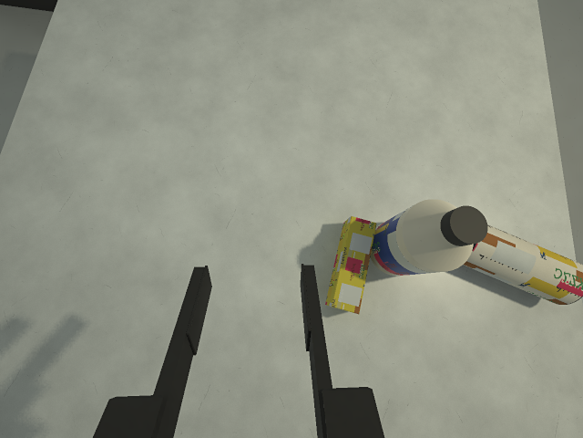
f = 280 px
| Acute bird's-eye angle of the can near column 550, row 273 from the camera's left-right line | 23° |
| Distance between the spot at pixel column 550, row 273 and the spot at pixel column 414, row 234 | 18.2 cm |
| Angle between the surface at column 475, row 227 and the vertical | 90° |
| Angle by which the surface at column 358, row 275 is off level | 0° |
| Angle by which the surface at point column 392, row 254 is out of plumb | 0° |
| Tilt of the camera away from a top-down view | 14° |
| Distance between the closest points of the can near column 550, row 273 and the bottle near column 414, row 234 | 2.6 cm |
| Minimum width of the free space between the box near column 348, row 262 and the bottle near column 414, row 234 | 0.5 cm |
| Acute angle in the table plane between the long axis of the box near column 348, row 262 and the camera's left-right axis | 75° |
